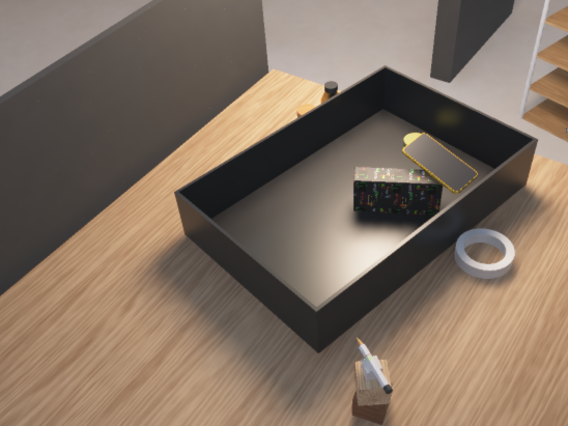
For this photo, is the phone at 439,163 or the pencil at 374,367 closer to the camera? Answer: pencil
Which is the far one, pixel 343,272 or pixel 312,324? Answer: pixel 343,272
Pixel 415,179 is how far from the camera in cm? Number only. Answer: 129
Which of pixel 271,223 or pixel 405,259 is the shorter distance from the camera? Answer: pixel 405,259
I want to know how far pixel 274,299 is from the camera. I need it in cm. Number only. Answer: 115
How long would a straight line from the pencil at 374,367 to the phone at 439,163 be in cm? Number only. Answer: 50
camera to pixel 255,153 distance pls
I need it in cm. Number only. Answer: 136
